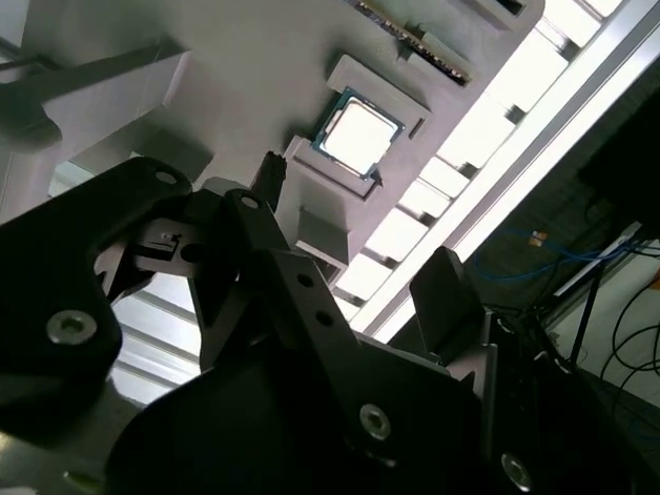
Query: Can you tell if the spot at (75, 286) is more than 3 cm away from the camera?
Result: yep
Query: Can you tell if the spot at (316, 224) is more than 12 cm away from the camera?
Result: yep
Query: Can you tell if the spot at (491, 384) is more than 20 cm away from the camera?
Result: nope
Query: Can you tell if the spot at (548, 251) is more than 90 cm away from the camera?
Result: yep
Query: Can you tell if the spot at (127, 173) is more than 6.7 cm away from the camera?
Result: yep
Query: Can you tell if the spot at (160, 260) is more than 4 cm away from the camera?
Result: yep
